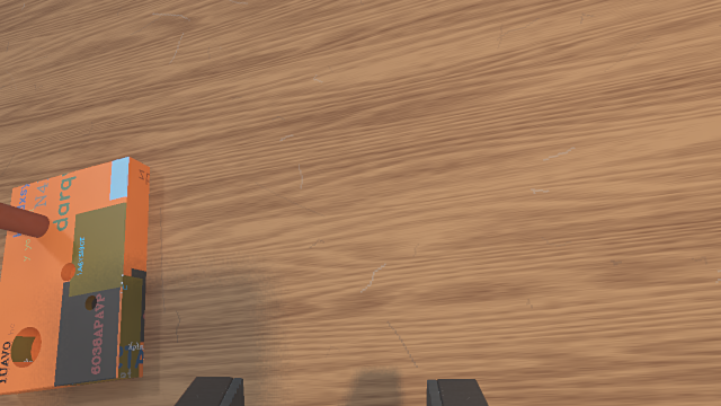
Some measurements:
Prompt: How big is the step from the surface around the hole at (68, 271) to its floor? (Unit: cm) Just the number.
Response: 0.6

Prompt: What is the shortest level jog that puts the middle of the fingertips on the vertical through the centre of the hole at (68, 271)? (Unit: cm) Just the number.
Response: 16.5

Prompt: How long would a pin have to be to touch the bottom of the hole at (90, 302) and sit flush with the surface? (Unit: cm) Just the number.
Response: 0.4

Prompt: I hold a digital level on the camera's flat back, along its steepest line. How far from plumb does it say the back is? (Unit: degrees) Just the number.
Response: 65

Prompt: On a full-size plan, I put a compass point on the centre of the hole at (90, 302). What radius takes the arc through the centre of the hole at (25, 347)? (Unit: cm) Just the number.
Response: 3.9

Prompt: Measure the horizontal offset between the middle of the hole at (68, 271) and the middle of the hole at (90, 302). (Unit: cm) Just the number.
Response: 2.3

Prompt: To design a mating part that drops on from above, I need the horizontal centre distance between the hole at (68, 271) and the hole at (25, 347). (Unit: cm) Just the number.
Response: 3.8

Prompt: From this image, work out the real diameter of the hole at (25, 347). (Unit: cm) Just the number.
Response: 1.8

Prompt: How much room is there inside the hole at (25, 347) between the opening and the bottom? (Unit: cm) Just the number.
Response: 1.1

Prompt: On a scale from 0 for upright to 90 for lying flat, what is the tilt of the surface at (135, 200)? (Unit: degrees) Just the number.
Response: 0

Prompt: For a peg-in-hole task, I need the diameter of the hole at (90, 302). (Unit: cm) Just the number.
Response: 0.7

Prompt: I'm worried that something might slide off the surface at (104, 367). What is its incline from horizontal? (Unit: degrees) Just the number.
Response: 0

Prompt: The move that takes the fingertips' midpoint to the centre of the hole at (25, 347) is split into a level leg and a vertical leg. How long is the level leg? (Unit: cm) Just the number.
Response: 17.6

